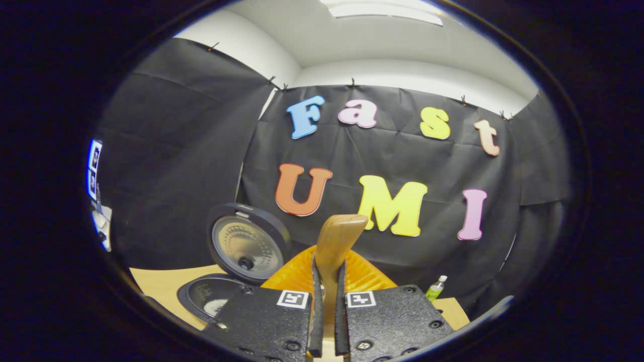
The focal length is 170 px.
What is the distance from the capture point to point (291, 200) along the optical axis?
85.3 cm

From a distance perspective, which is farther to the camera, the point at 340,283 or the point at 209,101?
the point at 209,101

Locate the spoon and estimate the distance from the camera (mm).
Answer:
[336, 246], 100 mm

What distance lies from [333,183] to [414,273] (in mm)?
692

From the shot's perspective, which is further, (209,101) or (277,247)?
(209,101)

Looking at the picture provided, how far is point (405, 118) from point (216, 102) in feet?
3.78

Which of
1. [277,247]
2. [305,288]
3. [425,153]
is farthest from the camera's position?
[425,153]

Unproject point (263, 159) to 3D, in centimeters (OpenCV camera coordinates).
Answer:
(-38.0, -17.3, 93.5)

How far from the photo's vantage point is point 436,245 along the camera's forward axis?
0.62 meters

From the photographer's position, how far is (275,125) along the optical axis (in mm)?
988

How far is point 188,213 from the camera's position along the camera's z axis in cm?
64.9

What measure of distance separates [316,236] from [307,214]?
0.445 ft

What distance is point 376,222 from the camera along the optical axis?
2.450 ft

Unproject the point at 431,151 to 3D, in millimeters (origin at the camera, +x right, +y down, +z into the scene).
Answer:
(577, -207, 734)

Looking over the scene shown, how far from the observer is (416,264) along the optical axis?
0.62 meters

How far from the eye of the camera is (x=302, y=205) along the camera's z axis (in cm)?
83.6

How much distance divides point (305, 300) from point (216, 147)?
1004 mm

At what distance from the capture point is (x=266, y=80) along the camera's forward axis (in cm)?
96.2
